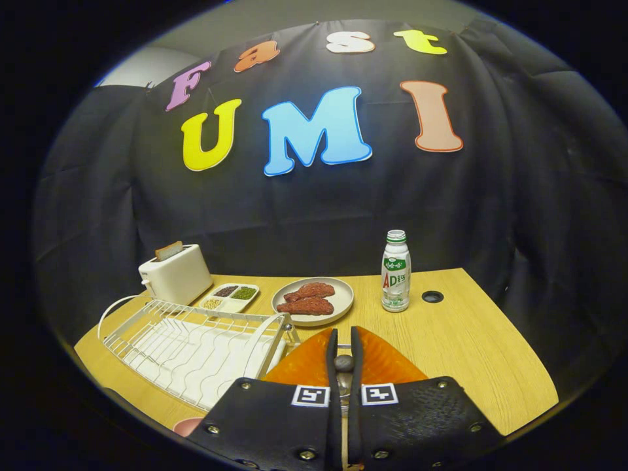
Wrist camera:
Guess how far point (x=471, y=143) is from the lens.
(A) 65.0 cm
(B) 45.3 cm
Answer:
B
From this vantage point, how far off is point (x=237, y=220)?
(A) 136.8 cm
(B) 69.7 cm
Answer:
B
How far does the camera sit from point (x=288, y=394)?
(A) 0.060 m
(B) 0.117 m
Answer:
A
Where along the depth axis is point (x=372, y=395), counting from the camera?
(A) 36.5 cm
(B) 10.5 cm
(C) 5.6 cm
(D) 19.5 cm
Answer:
C
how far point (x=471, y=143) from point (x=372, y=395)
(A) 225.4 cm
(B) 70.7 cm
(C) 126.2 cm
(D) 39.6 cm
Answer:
B
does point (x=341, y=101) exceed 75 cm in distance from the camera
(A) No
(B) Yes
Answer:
A
